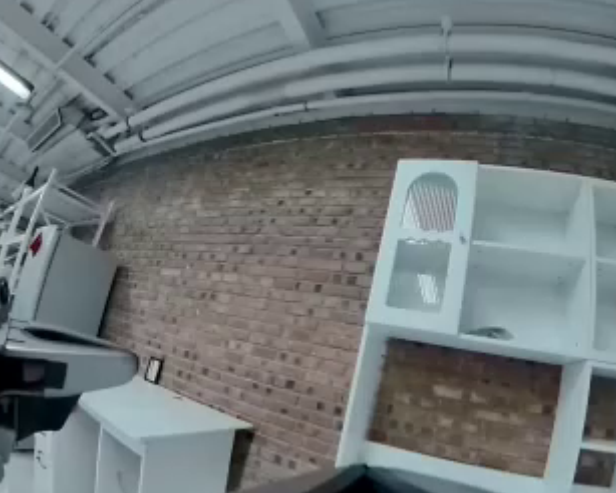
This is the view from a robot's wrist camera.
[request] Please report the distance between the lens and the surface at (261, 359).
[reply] 1377 millimeters.
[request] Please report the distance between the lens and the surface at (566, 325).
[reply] 764 millimeters.
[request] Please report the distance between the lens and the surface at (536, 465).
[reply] 685 millimeters.
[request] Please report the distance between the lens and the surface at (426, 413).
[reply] 958 millimeters.
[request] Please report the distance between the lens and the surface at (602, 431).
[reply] 616 millimeters.
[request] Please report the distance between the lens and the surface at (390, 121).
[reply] 1654 millimeters.
